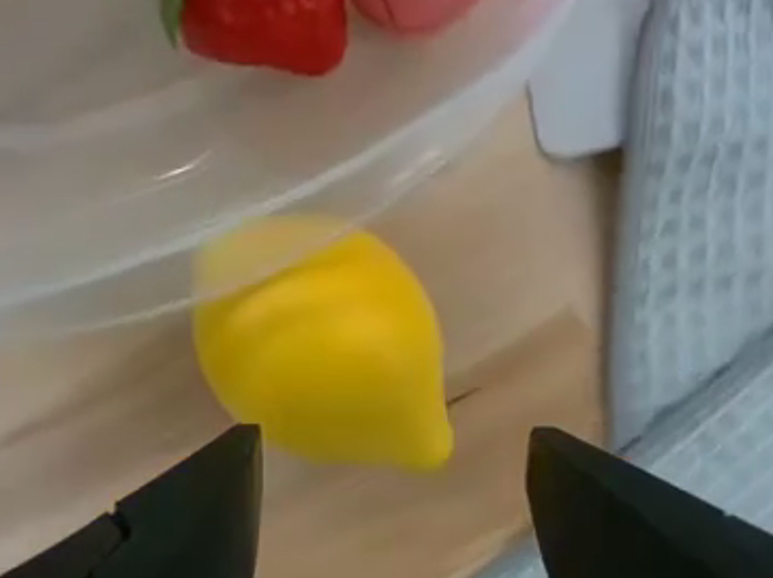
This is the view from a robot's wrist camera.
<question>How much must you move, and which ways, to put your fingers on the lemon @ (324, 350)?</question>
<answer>1.2 cm left, then 1.1 cm up, then 1.4 cm forward</answer>
